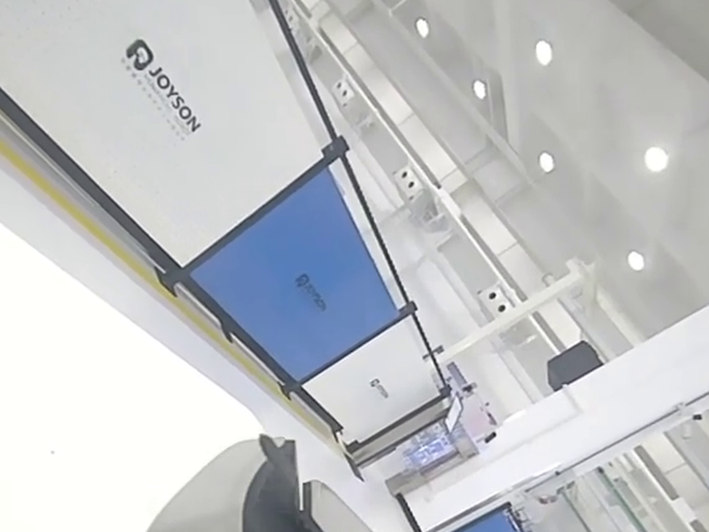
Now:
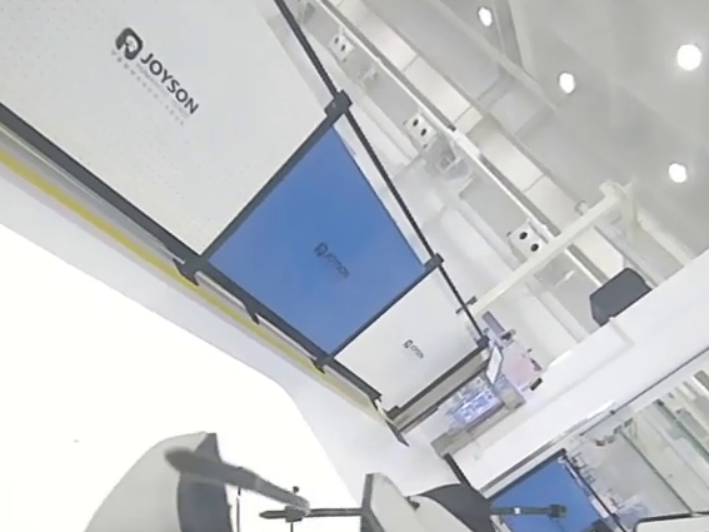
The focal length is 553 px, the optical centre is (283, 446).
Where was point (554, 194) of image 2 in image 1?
[524, 262]
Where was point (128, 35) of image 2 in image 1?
[139, 46]
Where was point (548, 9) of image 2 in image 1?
[536, 93]
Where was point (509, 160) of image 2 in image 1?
[487, 224]
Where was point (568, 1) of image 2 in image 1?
[555, 90]
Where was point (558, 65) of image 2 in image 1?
[540, 145]
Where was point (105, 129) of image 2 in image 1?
[105, 132]
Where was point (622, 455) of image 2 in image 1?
[561, 514]
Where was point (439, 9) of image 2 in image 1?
[438, 74]
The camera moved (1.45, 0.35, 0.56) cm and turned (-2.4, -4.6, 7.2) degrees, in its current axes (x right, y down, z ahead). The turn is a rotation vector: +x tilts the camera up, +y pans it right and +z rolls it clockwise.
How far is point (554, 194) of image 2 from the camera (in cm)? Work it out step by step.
Same point in image 1: (524, 262)
Lens distortion: small
With the camera's turn undone = (524, 262) rotated by (2.4, 4.6, -7.2) degrees = (555, 195)
Disparity in x = 555 - 554 = 1 px, too small to triangulate
Estimated depth ≈ 425.7 cm
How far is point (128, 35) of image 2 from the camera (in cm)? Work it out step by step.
Same point in image 1: (139, 46)
Lens distortion: small
With the camera's turn undone = (139, 46) rotated by (2.4, 4.6, -7.2) degrees = (131, 38)
Disparity in x = 131 - 128 = 3 px, too small to triangulate
Estimated depth ≈ 142.2 cm
